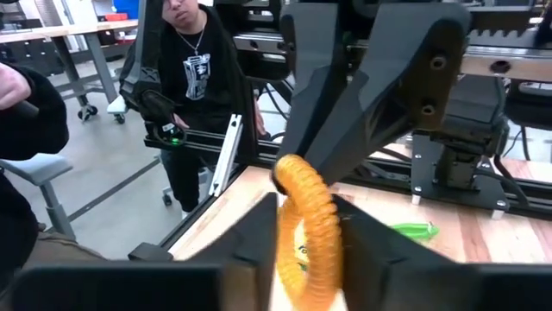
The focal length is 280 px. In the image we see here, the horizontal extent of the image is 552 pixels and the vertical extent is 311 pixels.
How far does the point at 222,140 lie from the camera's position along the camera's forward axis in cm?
61.7

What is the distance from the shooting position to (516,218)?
0.392m

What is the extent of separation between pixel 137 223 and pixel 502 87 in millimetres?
1770

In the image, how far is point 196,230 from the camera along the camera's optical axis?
0.413 m

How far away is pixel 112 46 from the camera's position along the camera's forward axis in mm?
2999

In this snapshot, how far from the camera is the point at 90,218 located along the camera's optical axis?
1708 millimetres

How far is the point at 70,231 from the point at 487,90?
115.1 centimetres

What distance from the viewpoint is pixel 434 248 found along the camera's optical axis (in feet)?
1.173

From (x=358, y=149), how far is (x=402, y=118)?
0.112ft

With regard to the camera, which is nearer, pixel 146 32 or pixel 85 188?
pixel 146 32

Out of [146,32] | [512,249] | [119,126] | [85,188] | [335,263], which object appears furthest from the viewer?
[119,126]

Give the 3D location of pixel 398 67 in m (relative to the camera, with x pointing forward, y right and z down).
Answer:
(0.099, 0.043, -0.032)

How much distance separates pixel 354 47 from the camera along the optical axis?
125 millimetres

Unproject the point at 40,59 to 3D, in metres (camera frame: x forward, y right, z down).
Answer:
(2.826, -2.410, -0.993)

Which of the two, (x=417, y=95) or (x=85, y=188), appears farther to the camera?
(x=85, y=188)

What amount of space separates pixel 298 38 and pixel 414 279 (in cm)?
10.3

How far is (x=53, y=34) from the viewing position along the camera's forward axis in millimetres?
2445
